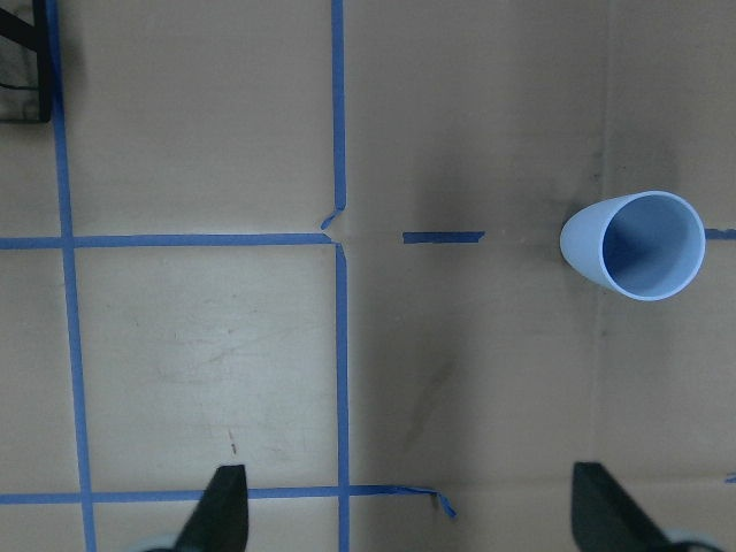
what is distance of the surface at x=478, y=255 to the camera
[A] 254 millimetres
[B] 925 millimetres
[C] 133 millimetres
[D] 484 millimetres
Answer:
D
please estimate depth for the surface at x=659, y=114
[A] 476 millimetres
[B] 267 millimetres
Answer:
A
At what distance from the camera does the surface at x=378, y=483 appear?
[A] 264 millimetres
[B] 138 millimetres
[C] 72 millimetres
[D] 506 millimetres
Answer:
D
